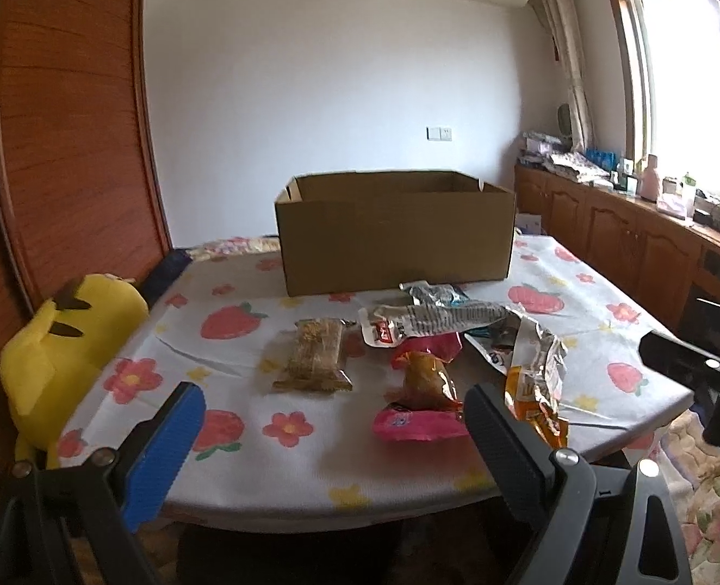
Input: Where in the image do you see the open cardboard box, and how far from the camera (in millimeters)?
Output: column 396, row 236, 395 mm
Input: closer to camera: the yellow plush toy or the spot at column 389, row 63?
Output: yellow plush toy
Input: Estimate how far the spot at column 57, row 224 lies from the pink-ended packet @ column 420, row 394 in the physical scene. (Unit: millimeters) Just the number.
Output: 829
